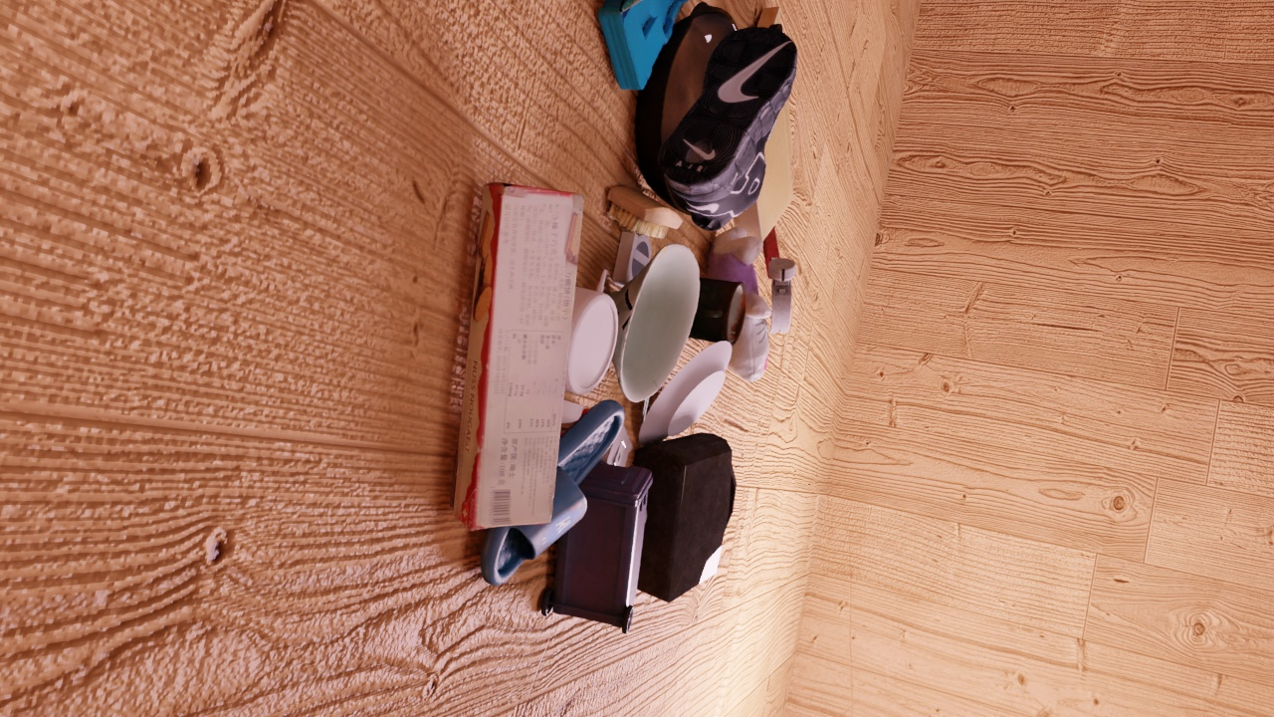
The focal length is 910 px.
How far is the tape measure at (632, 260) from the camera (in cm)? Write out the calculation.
Edges: (636, 232), (624, 284)
Real size ≈ 5.9 cm
Size in pixels = √((636 − 624)² + (284 − 232)²) = 53 px
Depth = focal length × real size / size in pixels = 910 × 5.9 / 53 = 101.3 cm
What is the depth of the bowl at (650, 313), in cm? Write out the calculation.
Edges: (683, 245), (633, 402)
Real size ≈ 17.7 cm
Size in pixels = √((683 − 633)² + (402 − 245)²) = 165 px
Depth = focal length × real size / size in pixels = 910 × 17.7 / 165 = 97.6 cm
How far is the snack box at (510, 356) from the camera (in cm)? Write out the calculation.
Edges: (534, 187), (499, 525)
Real size ≈ 27.5 cm
Size in pixels = √((534 − 499)² + (525 − 187)²) = 340 px
Depth = focal length × real size / size in pixels = 910 × 27.5 / 340 = 73.6 cm
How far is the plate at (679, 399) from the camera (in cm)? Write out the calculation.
Edges: (732, 345), (643, 444)
Real size ≈ 17.0 cm
Size in pixels = √((732 − 643)² + (444 − 345)²) = 133 px
Depth = focal length × real size / size in pixels = 910 × 17.0 / 133 = 116.3 cm
